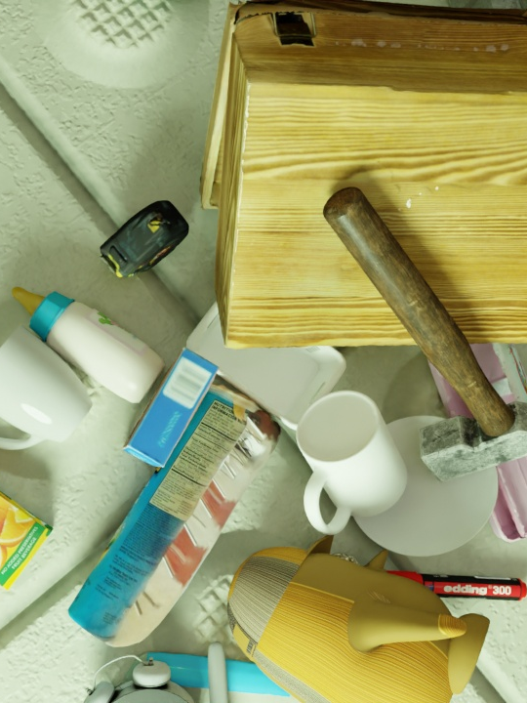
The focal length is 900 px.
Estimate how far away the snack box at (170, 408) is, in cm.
73.4
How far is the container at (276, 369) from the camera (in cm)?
80.5
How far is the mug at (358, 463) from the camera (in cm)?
76.9
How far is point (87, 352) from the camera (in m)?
0.75
